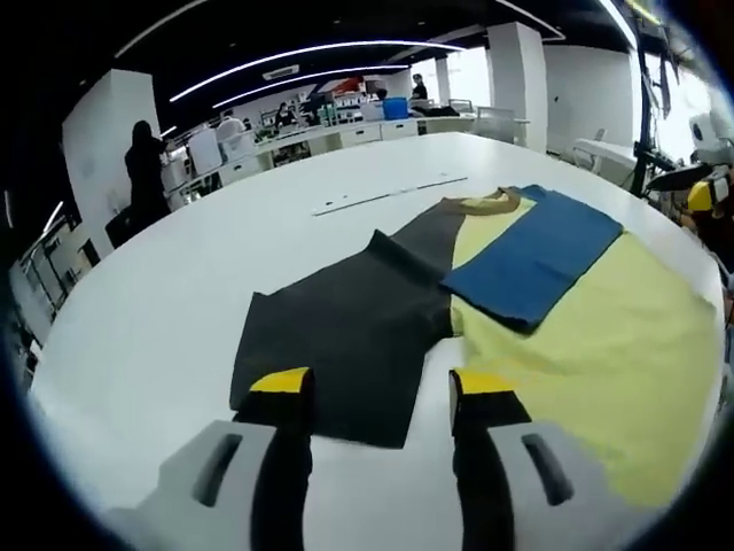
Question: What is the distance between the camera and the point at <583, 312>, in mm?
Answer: ~147 millimeters.

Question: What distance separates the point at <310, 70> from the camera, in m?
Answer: ~4.626 meters.

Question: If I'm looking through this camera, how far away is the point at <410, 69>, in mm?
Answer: ~5295 millimeters.

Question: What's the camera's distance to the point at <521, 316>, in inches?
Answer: ~6.1 inches.

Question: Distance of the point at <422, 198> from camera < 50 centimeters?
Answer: Yes.

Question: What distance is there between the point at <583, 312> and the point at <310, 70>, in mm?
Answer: ~7243 millimeters.

